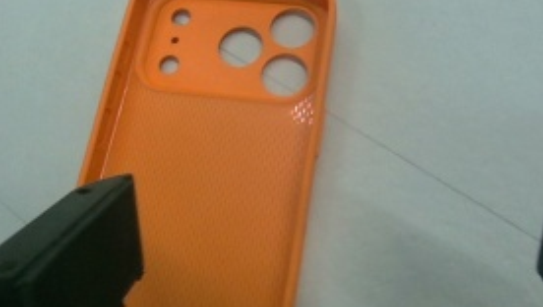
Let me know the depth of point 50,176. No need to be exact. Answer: About 16 cm
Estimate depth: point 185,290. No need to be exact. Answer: About 14 cm
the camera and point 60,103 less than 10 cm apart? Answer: Nope
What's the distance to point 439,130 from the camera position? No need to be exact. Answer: About 14 cm
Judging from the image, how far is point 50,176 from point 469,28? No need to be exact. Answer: About 16 cm
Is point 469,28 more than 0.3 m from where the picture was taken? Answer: Nope
